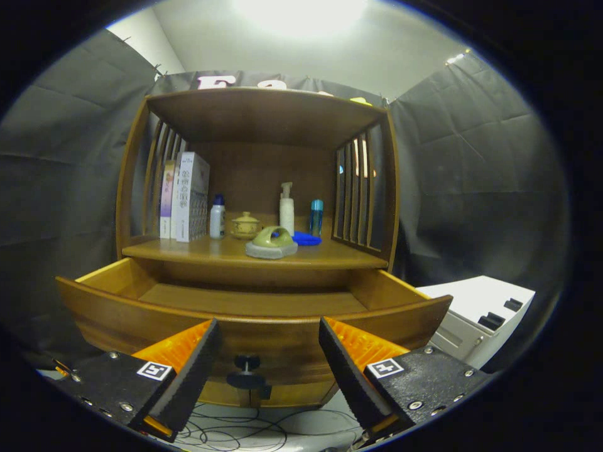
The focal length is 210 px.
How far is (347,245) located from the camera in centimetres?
58.2

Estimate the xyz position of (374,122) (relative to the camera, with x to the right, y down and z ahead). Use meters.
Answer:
(0.193, -0.295, 0.433)

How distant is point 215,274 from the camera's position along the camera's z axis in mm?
462

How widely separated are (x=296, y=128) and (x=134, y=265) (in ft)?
1.82

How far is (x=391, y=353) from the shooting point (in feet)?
0.27

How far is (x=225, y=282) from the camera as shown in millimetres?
470

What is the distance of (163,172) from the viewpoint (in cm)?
43.1

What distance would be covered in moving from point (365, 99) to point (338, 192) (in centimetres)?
117.6

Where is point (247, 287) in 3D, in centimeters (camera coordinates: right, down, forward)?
(-12.9, 17.4, 47.5)

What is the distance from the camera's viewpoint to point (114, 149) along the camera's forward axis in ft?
2.15

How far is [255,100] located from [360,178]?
33.8 centimetres

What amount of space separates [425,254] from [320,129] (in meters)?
0.94

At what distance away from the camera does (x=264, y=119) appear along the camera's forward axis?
460 millimetres

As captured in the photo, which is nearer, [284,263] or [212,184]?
[284,263]

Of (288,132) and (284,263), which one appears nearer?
(284,263)

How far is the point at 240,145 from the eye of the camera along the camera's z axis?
2.090 feet

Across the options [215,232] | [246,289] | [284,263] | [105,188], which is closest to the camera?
[284,263]

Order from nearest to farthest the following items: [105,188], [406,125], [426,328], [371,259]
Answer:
[426,328], [371,259], [105,188], [406,125]

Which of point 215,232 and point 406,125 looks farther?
point 406,125

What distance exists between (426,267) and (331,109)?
40.77 inches

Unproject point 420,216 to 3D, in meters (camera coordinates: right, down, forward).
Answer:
(0.692, -0.066, 1.045)

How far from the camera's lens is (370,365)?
68 millimetres

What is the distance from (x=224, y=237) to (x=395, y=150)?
1.663ft
